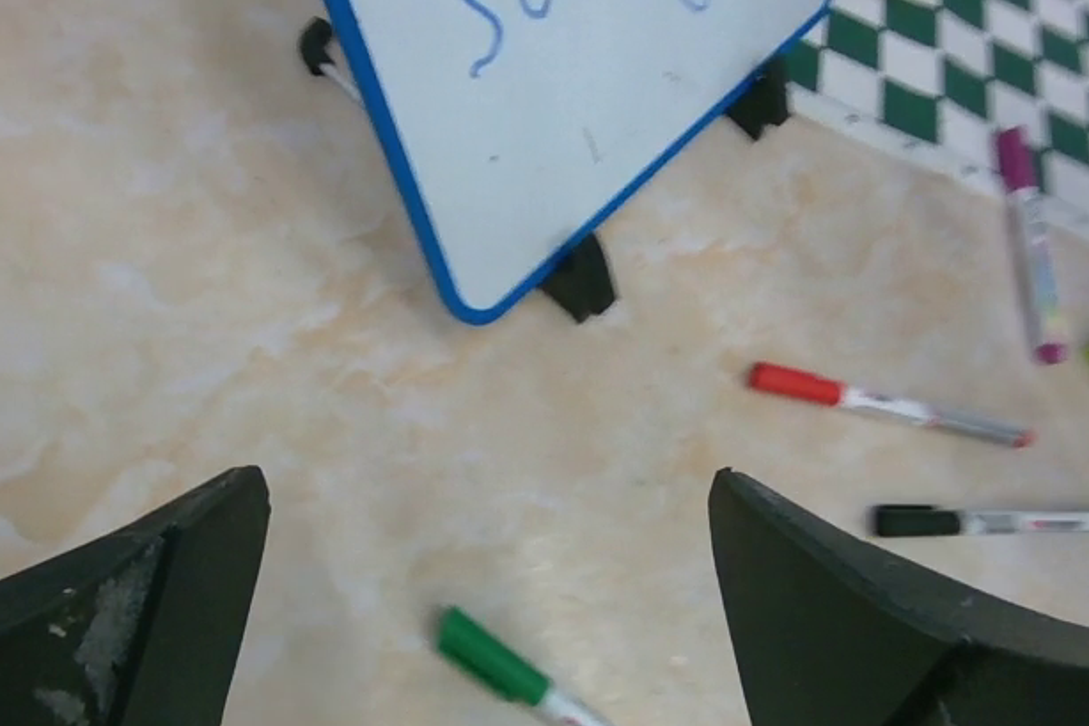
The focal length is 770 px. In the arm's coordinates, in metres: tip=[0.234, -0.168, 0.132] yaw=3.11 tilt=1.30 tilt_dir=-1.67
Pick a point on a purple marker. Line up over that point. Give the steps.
Purple marker: pixel (1018, 173)
Where the gripper would land: (396, 595)
Offset right in the picture: about 0.324 m
Offset up in the picture: about 0.233 m
Picture right, in the arm's axes = (cos(yaw), sin(yaw)) = (cos(3.11), sin(3.11)) = (-1.000, 0.032)
Picture up, in the arm's axes = (-sin(yaw), cos(yaw)) = (-0.032, -1.000)
Move = offset right * picture right + offset up * picture up = 0.324 * (-1.000, 0.032) + 0.233 * (-0.032, -1.000) = (-0.331, -0.223) m
Target = tip + move = (0.234, -0.168) + (-0.331, -0.223) = (-0.097, -0.391) m
Distance to move = sqrt((-0.331)^2 + (-0.223)^2) = 0.399 m
Already lined up (within 0.02 m)? 0.399 >= 0.02, so no
